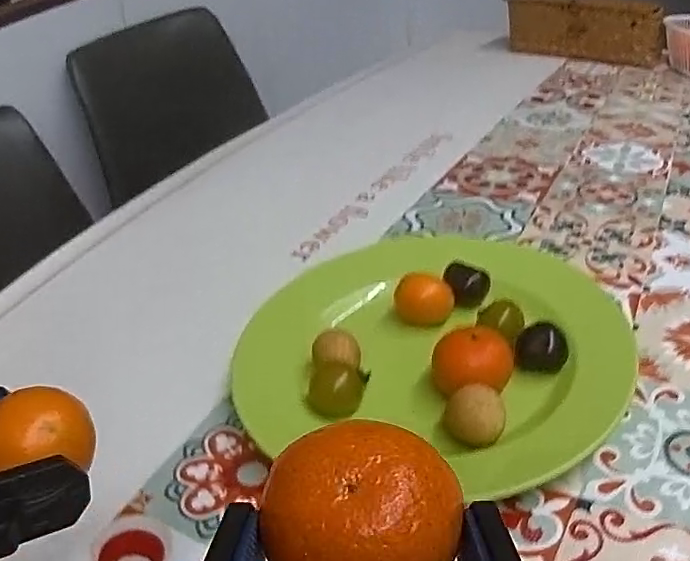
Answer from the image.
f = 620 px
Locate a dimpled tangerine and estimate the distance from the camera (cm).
x=363, y=519, 10.2 centimeters

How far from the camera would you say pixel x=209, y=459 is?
30.5 centimeters

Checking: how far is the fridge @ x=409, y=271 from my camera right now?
Can't see any fridge

